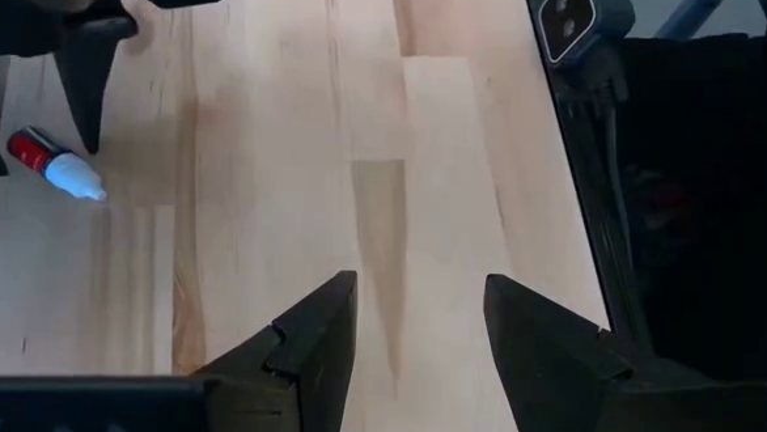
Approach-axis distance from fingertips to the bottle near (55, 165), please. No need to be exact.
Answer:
11 centimetres
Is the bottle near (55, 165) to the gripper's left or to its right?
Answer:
left
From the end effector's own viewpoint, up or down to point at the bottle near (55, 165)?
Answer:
up
